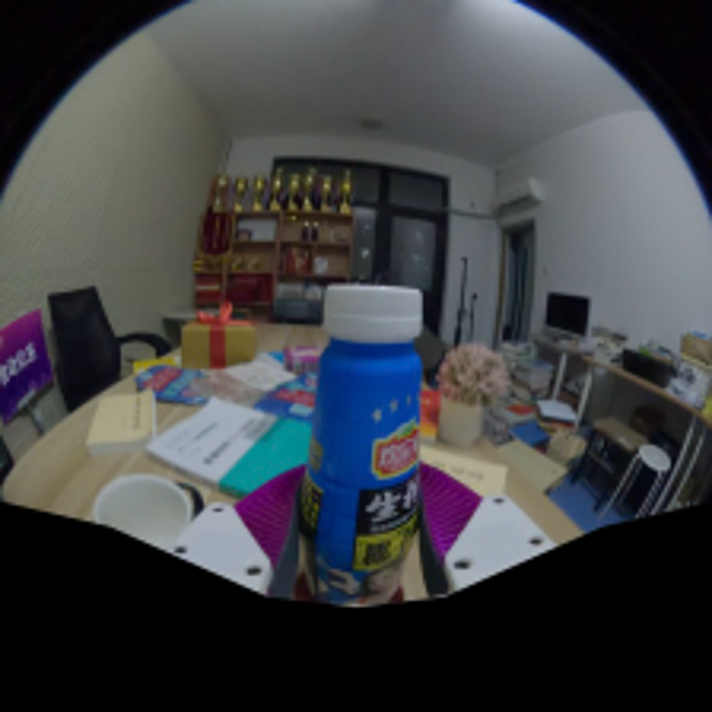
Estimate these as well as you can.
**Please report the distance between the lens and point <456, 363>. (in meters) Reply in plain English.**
The z-distance from the camera to point <456, 363> is 0.42 m.

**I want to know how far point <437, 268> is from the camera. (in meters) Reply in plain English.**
Point <437, 268> appears at a camera distance of 3.47 m.

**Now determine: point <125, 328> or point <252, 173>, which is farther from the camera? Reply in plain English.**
Of the two, point <125, 328> and point <252, 173>, the farther is point <252, 173>.

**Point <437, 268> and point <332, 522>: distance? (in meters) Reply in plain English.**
As the crow flies, point <437, 268> to point <332, 522> is 3.74 m.

